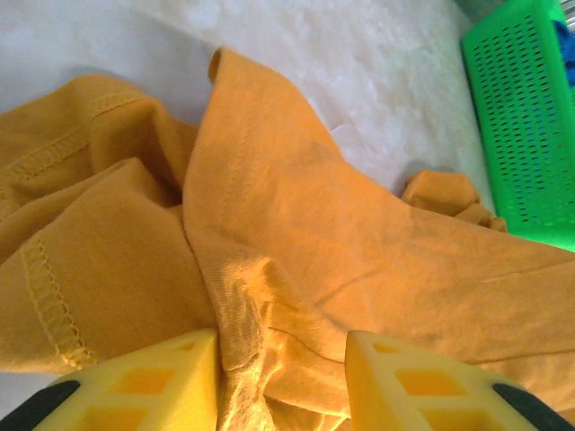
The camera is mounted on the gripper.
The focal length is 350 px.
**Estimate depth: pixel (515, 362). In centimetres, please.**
19.0 centimeters

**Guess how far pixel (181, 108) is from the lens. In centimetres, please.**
16.4 centimeters

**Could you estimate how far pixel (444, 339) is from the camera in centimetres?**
19.4 centimeters

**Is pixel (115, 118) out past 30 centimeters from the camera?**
nope

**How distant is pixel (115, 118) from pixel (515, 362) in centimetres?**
22.7 centimeters

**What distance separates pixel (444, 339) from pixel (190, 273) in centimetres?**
16.2 centimeters

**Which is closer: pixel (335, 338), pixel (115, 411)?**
pixel (115, 411)

